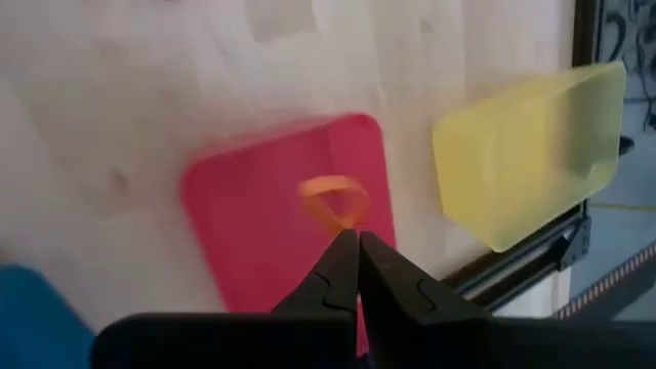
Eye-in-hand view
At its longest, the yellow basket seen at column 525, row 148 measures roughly 19.1 centimeters.
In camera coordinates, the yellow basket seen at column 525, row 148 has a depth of 37.2 centimeters.
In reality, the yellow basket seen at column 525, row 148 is 13.4 centimeters wide.
